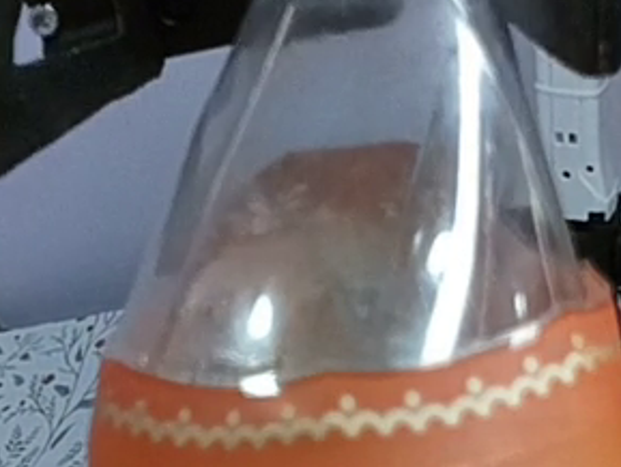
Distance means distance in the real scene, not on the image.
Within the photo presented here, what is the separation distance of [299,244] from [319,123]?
12 millimetres

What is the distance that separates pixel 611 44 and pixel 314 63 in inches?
1.27

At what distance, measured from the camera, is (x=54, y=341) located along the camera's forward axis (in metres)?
0.864

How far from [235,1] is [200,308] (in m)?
0.100

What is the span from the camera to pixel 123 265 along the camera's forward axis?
3.027 ft

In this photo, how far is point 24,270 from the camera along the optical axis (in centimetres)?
94.6

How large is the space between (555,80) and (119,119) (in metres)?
0.499

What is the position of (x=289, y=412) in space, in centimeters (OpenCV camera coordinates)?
(-0.2, 1.2, 4.9)

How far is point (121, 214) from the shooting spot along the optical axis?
881 mm

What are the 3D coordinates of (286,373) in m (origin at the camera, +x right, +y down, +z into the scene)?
(-0.002, 0.010, 0.050)

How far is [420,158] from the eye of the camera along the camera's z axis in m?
0.059

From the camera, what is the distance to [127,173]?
0.845m

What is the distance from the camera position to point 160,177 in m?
0.844

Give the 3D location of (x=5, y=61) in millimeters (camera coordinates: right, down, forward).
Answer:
(-38, -22, 84)

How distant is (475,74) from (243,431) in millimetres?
35

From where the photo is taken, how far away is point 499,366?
1.87 inches

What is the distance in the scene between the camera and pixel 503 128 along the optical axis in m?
0.060

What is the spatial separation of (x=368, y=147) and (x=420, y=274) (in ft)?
0.042
